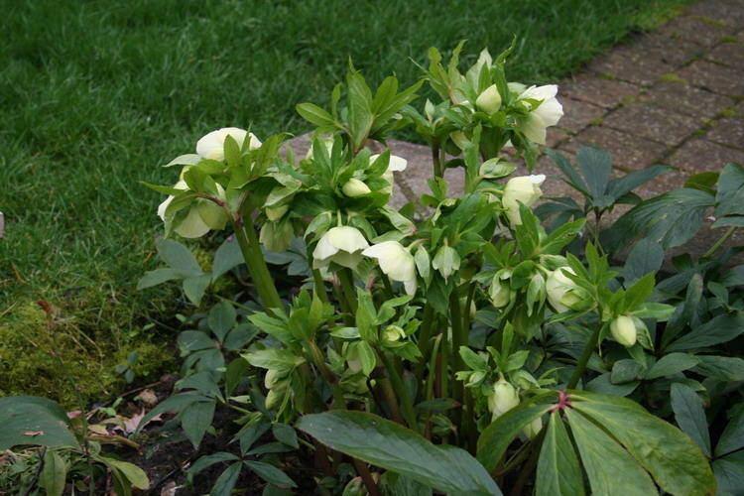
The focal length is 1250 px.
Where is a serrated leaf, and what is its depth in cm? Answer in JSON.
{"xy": [690, 416], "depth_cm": 128.6}
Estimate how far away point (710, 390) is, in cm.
141.3
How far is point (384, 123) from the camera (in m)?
1.249
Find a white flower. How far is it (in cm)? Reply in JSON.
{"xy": [197, 214], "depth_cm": 118.4}
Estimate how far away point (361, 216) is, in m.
1.165
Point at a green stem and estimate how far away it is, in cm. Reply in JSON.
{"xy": [456, 350], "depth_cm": 128.8}
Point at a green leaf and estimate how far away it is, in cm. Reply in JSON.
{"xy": [507, 431], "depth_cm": 112.1}
